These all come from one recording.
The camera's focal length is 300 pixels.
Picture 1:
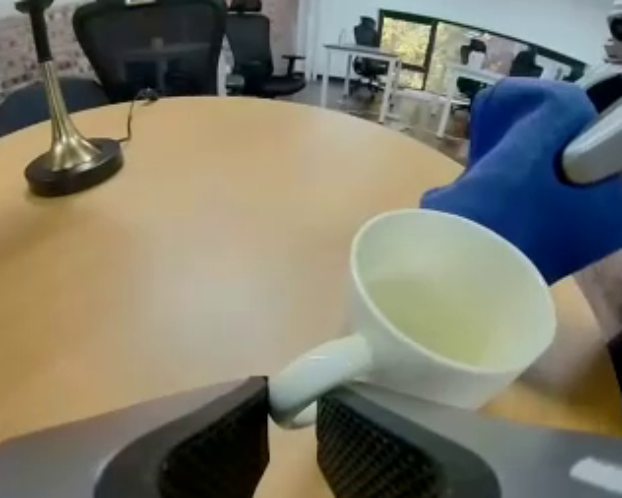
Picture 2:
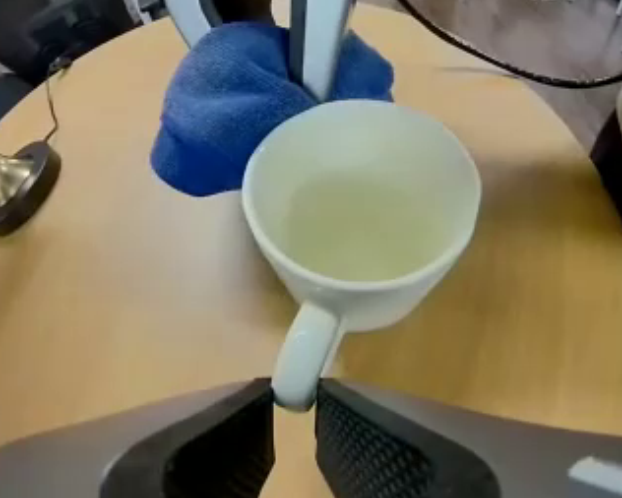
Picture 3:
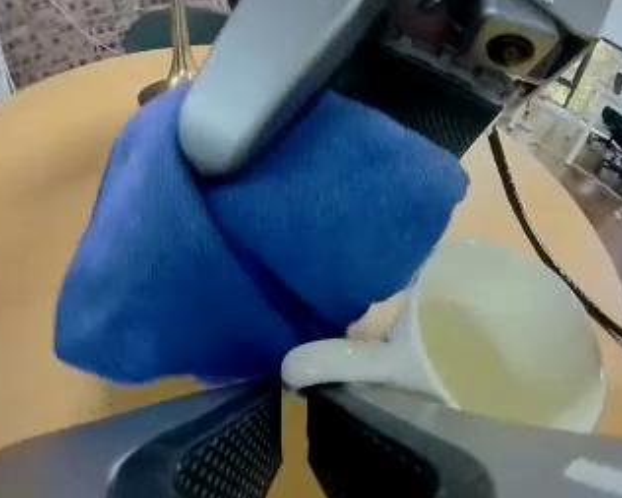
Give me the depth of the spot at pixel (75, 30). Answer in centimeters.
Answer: 124.4
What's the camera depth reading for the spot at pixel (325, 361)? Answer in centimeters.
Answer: 9.0
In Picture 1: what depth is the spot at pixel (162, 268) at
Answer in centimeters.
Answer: 22.0
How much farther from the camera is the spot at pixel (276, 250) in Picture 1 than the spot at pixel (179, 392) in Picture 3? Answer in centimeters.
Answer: 10.5
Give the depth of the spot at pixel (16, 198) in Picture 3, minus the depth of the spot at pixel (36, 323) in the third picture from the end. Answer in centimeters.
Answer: 5.2
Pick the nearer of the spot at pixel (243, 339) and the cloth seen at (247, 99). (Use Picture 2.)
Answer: cloth seen at (247, 99)
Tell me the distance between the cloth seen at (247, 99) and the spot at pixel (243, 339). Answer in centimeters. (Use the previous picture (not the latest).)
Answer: 13.2
